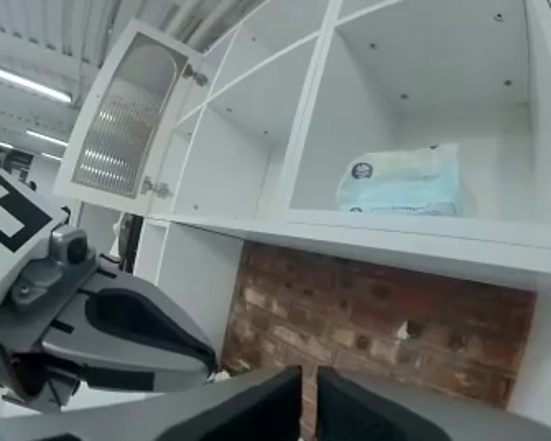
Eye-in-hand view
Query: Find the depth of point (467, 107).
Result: ~36.5 cm
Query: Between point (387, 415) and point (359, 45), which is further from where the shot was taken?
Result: Point (359, 45)
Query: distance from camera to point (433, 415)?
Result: ~5.0 cm
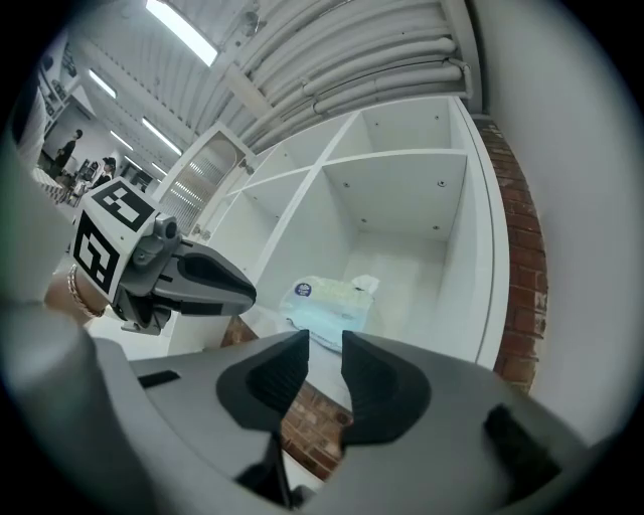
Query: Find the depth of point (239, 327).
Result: ~66.2 cm
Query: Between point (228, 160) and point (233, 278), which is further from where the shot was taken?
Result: Point (228, 160)
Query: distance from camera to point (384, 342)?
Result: ~7.9 cm
